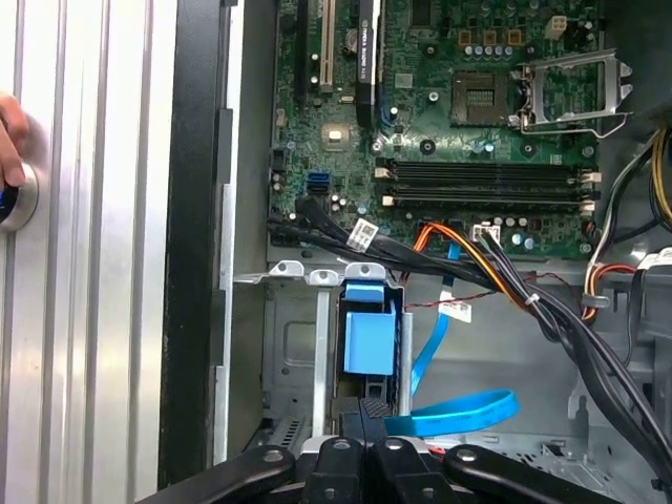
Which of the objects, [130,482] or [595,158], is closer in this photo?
[595,158]

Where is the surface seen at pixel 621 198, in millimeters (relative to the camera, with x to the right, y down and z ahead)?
(218, -44, 313)

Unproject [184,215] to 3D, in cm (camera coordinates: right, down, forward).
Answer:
(-6.1, -1.7, 16.9)

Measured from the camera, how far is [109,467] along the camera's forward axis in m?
0.354

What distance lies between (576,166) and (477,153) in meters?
0.070

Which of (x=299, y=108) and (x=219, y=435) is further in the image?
(x=299, y=108)

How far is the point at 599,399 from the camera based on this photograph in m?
0.210

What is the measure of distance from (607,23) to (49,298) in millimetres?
505

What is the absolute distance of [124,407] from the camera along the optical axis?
35.4 centimetres

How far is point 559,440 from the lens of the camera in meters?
0.322

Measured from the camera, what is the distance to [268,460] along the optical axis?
0.347 feet

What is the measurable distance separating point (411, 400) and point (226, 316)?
91 mm

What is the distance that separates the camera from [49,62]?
366 mm

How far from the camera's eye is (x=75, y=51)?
0.365 metres

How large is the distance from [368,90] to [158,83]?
0.208 m

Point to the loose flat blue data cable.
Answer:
(453, 412)

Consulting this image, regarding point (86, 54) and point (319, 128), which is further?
point (86, 54)

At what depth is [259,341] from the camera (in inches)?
12.77
